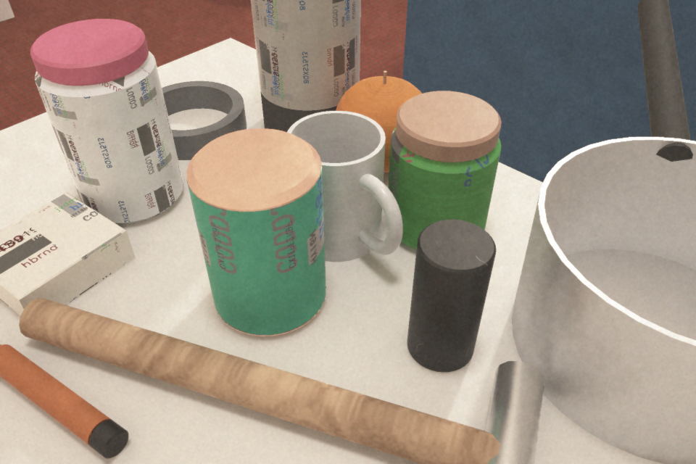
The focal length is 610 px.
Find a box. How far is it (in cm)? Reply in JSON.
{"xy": [59, 253], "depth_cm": 39.8}
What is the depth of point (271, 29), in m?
0.47
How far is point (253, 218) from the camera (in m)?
0.31
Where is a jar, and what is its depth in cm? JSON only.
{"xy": [109, 117], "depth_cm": 39.6}
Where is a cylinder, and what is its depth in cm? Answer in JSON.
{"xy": [449, 293], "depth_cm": 31.4}
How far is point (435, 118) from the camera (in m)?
0.39
